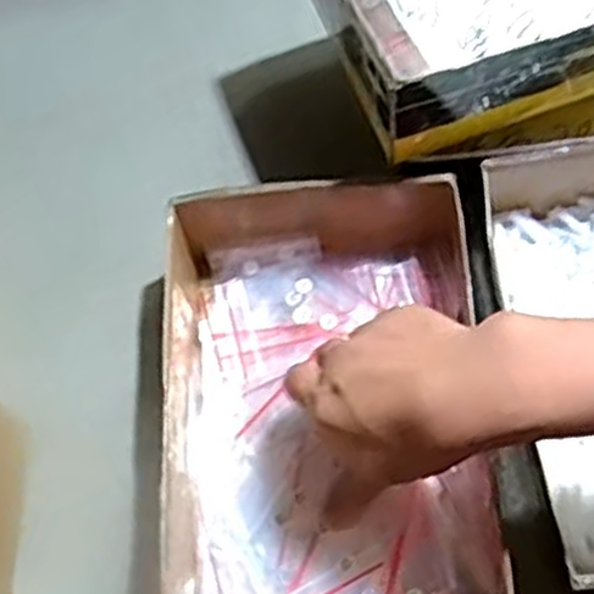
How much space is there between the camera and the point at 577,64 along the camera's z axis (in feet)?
1.670

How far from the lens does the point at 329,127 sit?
23.24 inches

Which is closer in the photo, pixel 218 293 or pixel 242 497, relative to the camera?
pixel 242 497

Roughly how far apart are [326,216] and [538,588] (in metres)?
0.249

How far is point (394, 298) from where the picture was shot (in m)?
0.571

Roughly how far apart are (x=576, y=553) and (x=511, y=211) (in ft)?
0.698

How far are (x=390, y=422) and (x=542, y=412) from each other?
0.237ft

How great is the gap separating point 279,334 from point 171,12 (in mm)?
283

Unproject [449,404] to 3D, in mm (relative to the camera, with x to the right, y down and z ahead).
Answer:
(66, 46, 394)

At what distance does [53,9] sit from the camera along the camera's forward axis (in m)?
0.717

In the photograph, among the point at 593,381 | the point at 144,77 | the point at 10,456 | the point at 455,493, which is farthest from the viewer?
the point at 144,77

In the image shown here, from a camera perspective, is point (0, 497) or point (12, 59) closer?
point (0, 497)

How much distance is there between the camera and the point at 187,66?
685 millimetres

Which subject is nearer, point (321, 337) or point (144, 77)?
point (321, 337)

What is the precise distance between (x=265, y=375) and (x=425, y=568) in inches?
5.74

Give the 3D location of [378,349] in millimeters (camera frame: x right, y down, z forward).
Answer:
(39, 25, 439)

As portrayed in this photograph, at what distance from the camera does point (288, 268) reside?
1.928ft

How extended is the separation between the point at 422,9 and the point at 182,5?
0.219m

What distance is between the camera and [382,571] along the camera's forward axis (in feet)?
1.616

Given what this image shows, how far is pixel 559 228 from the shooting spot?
22.82 inches

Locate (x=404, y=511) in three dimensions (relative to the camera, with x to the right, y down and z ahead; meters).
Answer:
(0.059, 0.118, 0.508)

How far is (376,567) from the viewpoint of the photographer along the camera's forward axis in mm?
493

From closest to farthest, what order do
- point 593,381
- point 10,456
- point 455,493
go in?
point 593,381 → point 455,493 → point 10,456
